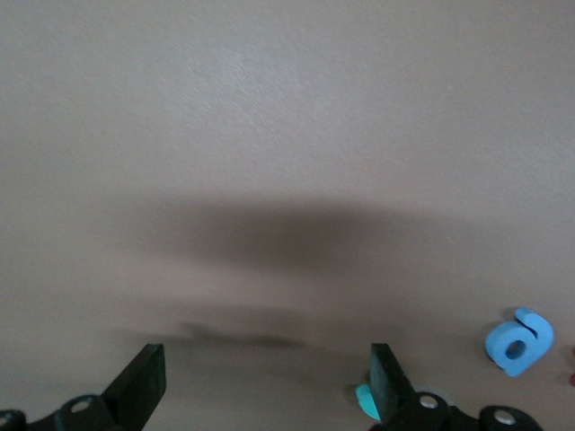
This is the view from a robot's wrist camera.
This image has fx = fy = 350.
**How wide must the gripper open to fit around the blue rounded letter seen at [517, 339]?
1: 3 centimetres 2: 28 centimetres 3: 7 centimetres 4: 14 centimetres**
1

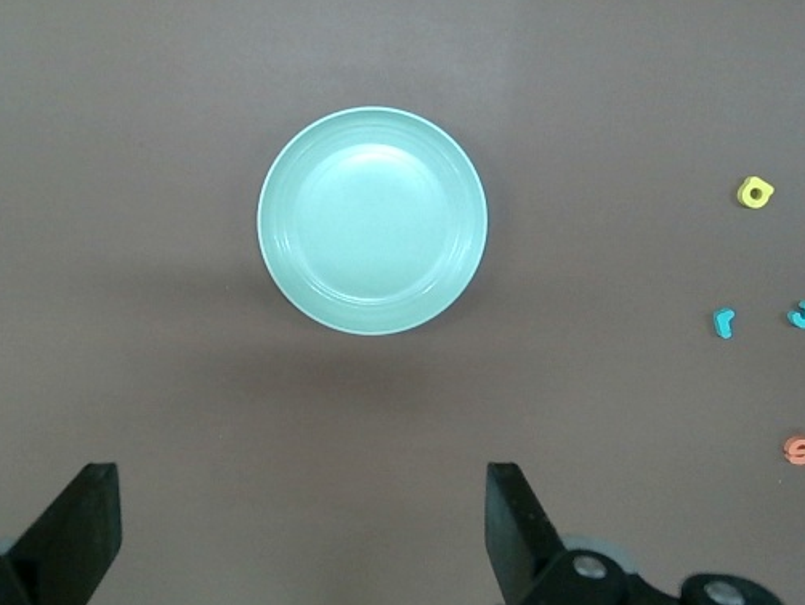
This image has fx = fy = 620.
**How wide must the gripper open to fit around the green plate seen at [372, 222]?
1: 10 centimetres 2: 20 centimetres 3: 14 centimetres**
2

